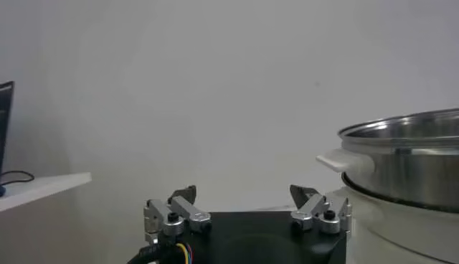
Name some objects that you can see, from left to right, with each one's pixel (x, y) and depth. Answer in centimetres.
black monitor: [6, 89], 57.9 cm
white shelf: [16, 194], 40.8 cm
stainless steel steamer pot: [413, 159], 24.3 cm

